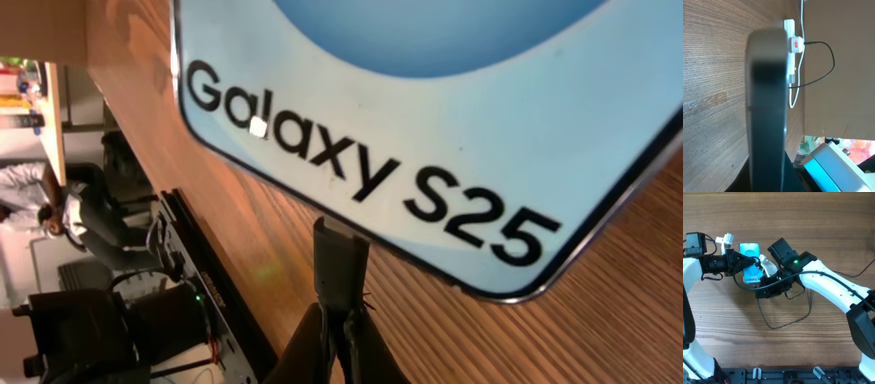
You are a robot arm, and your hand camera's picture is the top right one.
[request] Quick one: lateral offset from the jaws to the phone located at 825,171, in m?
[reply] 0.037 m to the right.
[request] Quick check: fingertips to the phone located at 825,171, along the approach axis, how far, in m?
[reply] 0.007 m.
